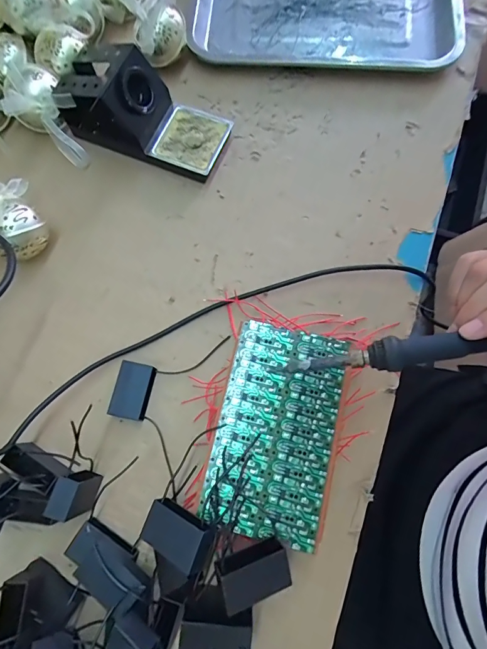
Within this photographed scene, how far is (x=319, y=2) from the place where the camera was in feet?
1.45

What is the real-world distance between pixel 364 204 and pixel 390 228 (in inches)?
1.41

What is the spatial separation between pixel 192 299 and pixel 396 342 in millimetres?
197

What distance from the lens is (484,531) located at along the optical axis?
319mm

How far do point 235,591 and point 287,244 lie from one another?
29.3 cm

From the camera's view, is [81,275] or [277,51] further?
[277,51]

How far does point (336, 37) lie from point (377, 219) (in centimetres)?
22.7

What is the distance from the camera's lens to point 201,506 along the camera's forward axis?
28.5cm

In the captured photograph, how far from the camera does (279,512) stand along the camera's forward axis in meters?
0.28

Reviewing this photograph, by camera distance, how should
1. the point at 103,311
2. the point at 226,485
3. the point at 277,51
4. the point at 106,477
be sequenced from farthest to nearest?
the point at 277,51, the point at 103,311, the point at 106,477, the point at 226,485

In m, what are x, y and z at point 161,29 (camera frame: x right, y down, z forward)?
(-0.085, -0.307, 0.394)

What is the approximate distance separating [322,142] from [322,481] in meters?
0.34

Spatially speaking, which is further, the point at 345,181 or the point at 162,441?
the point at 345,181

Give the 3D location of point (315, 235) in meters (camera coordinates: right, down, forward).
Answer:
(0.073, -0.090, 0.382)

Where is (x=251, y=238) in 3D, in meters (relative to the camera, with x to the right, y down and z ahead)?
(0.008, -0.085, 0.376)

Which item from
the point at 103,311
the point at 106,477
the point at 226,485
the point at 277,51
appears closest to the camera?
the point at 226,485

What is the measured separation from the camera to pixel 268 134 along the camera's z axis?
410mm

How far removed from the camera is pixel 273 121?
1.346 feet

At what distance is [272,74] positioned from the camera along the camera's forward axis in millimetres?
427

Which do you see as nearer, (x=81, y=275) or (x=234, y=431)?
(x=234, y=431)

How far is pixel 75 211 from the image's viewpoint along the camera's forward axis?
1.287ft

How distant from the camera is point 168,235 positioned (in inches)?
15.18

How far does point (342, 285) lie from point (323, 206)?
0.09 meters
